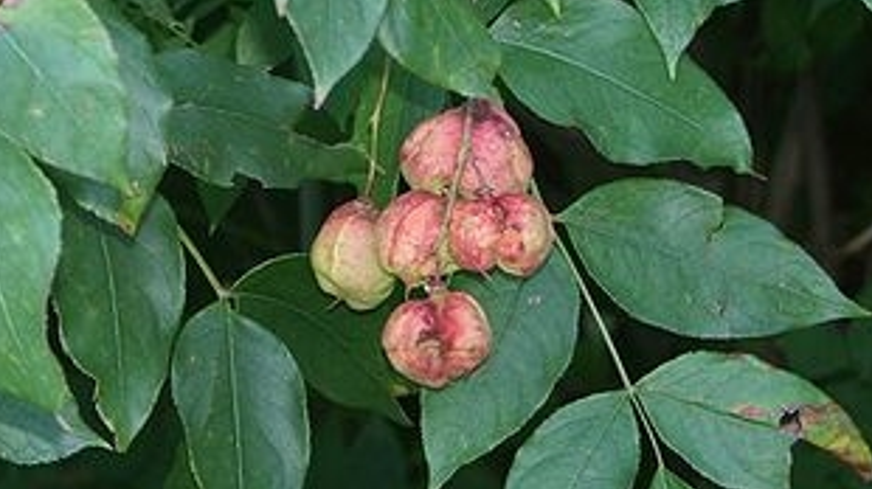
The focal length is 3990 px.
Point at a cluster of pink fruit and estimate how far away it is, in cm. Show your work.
Location: (440, 240)
Endpoints: (389, 361), (499, 105)
Span in the image = √((499 - 389)² + (361 - 105)²) = 279 px
True span ≈ 7.0 cm
Distance = focal length · true span / span in the image = 3990 · 7.0 / 279 = 100.1 cm
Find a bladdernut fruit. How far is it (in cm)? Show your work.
Location: (468, 153)
Endpoints: (400, 153), (530, 150)
Span in the image = √((530 - 400)² + (153 - 150)²) = 130 px
True span ≈ 3.2 cm
Distance = focal length · true span / span in the image = 3990 · 3.2 / 130 = 98.2 cm
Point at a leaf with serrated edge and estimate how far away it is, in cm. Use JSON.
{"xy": [240, 439], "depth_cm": 103.7}
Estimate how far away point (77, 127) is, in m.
0.88
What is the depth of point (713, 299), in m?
1.03
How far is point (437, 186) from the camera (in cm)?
100.2
